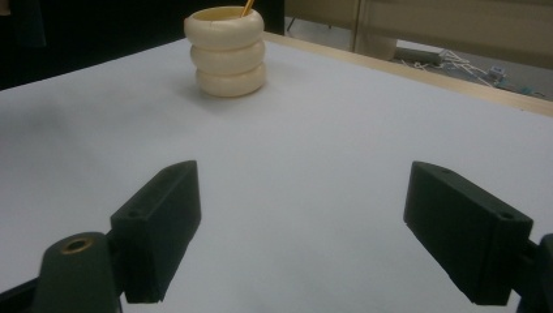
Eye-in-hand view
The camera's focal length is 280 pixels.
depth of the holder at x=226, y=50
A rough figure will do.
around 34 cm
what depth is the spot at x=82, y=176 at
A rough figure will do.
around 28 cm
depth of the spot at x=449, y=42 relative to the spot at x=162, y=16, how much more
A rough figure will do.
around 46 cm
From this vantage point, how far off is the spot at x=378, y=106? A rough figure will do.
around 36 cm
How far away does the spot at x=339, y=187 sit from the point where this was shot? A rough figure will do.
around 25 cm
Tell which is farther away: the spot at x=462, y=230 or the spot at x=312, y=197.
the spot at x=312, y=197
